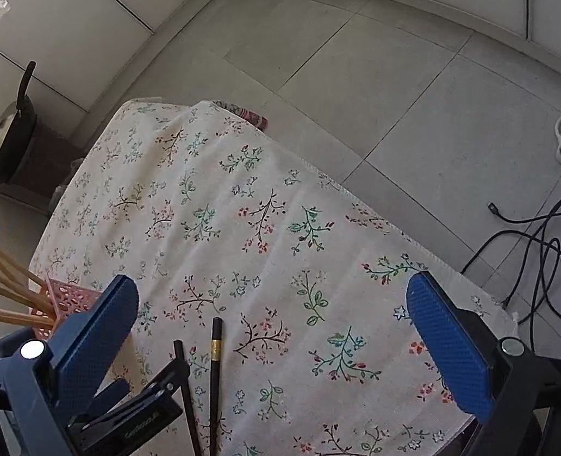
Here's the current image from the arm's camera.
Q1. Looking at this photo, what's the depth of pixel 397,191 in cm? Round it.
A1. 53

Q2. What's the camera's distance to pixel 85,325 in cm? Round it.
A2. 8

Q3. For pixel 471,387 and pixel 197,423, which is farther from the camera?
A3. pixel 197,423

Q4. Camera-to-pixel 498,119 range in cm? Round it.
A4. 46

